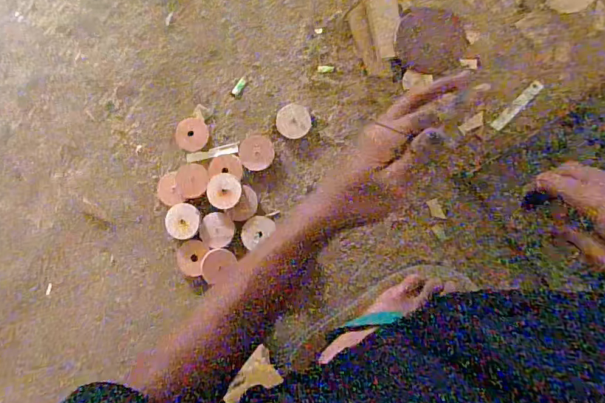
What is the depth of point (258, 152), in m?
0.633
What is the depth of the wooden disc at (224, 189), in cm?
62.8
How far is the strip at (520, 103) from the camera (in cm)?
59.8
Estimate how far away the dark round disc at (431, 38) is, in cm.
62.2
